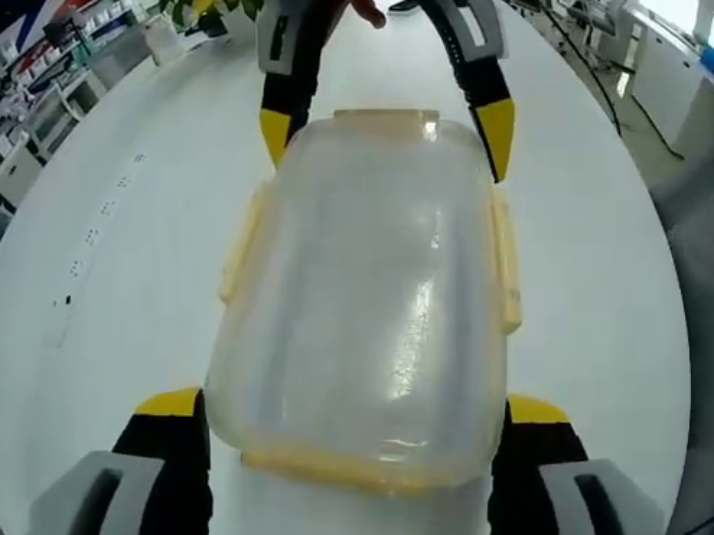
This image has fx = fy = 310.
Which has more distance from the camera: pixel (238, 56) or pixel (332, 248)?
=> pixel (238, 56)
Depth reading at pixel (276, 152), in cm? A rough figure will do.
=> 16
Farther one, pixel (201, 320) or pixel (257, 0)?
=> pixel (257, 0)
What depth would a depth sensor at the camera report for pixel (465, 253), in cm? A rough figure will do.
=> 11
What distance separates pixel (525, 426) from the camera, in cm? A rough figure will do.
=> 7
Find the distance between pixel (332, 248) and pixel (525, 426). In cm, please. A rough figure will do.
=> 9
